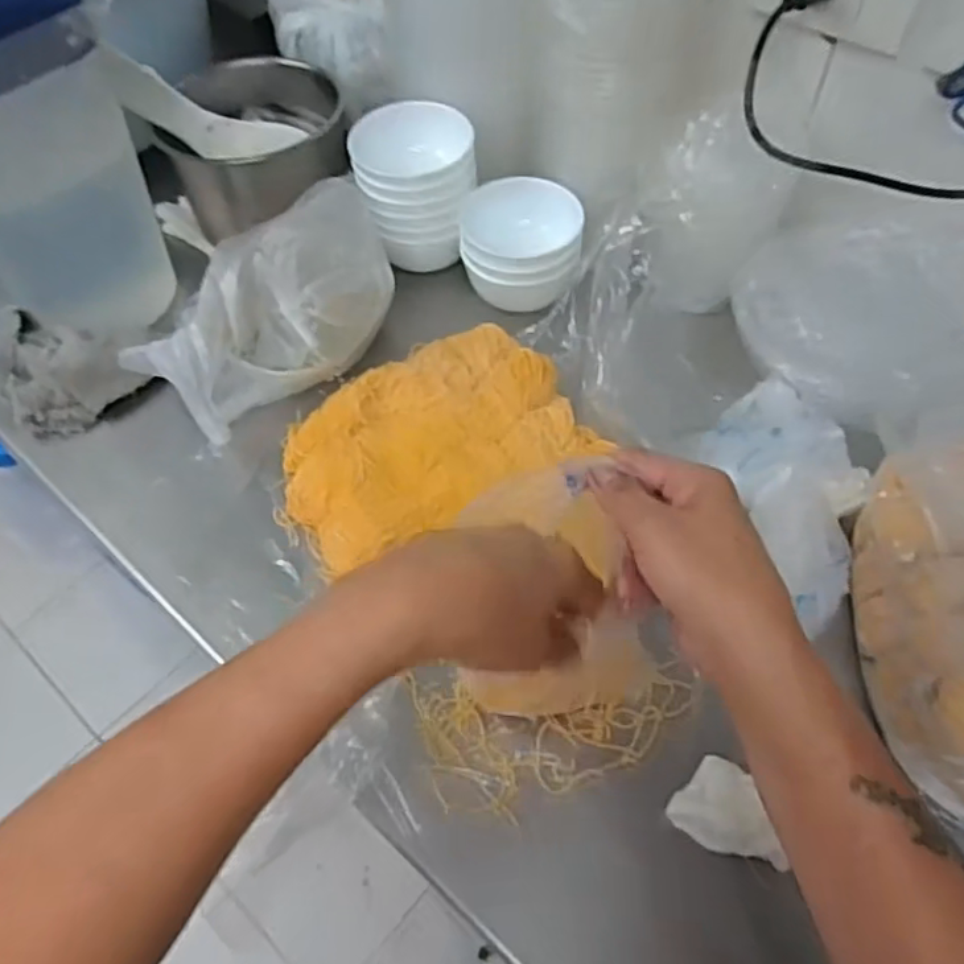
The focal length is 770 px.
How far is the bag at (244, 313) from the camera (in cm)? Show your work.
Endpoints: (124, 368), (371, 219)
Physical span ≈ 23.2 cm
Span in the image = √((371 − 124)² + (368 − 219)²) = 288 px
Distance from the camera = focal length × physical span / span in the image = 770 × 23.2 / 288 = 62.0 cm
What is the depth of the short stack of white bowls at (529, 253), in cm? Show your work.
Endpoints: (522, 176), (522, 313)
Physical span ≈ 11.9 cm
Span in the image = 313 − 176 = 137 px
Distance from the camera = focal length × physical span / span in the image = 770 × 11.9 / 137 = 66.9 cm
